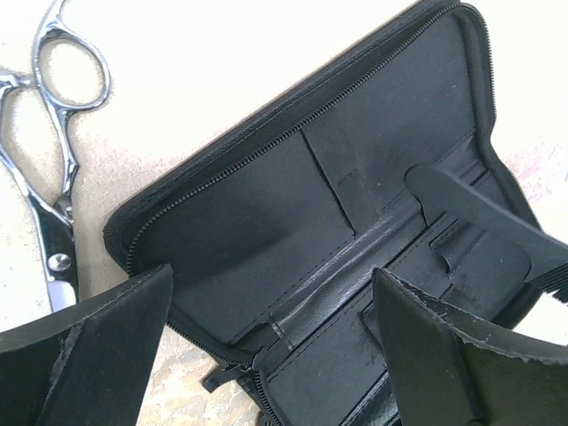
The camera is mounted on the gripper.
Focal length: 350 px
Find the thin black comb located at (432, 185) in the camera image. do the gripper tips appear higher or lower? lower
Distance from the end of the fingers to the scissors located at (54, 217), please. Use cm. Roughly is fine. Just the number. 8
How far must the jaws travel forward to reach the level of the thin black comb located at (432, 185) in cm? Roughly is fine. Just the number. 7
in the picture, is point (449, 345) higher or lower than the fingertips lower
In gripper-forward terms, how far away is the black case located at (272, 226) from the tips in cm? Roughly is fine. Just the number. 3
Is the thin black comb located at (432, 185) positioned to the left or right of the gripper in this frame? right
